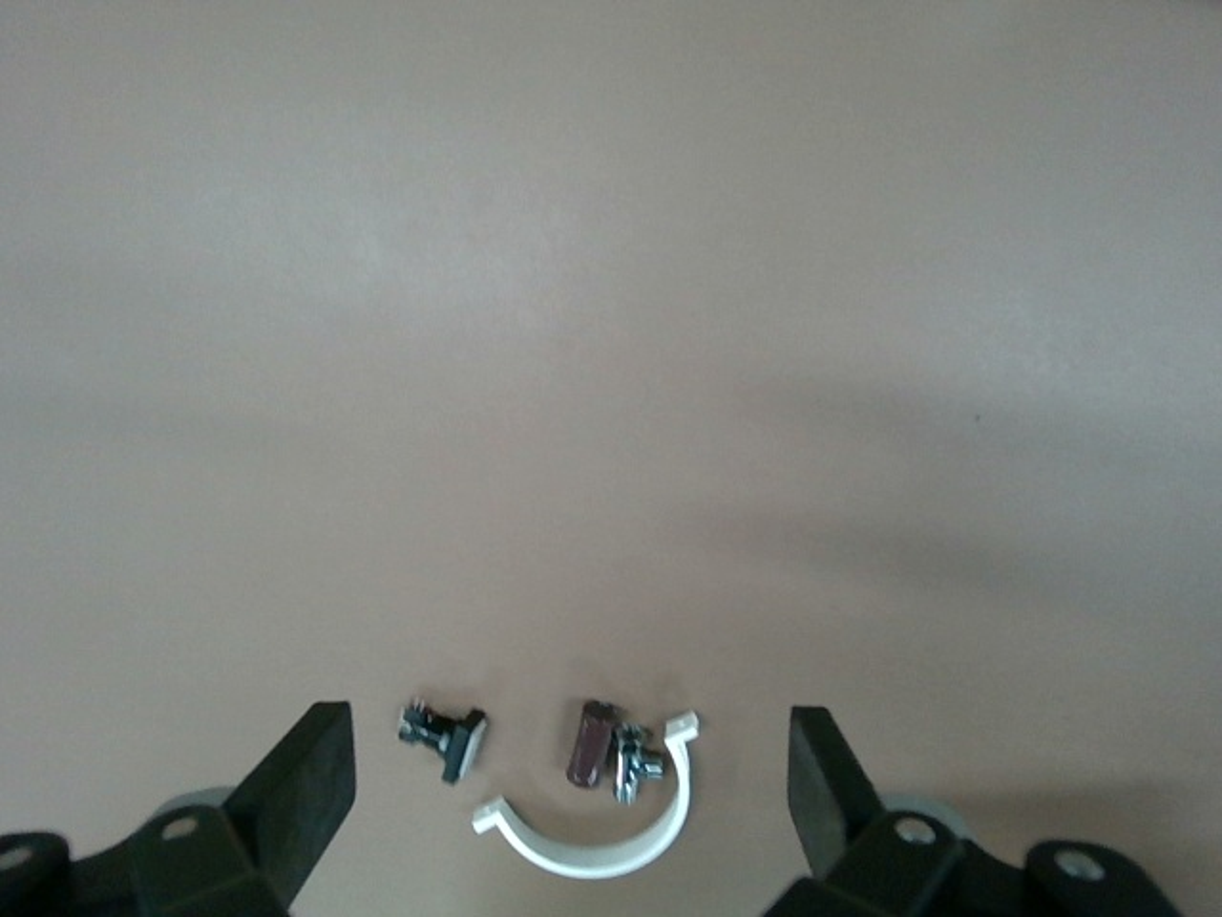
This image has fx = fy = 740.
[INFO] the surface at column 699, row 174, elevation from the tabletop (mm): 0
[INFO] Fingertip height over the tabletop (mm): 387
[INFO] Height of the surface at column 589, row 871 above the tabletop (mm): 20
